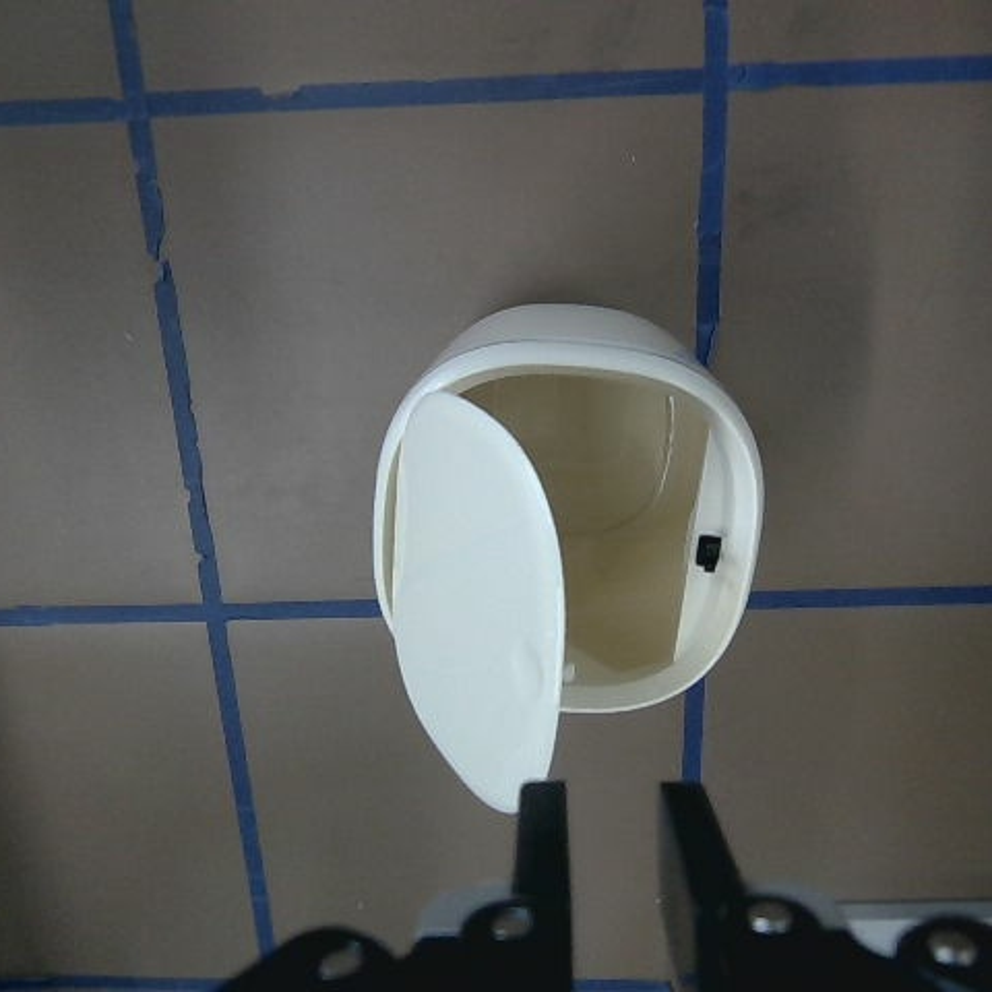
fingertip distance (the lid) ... 4.6 in
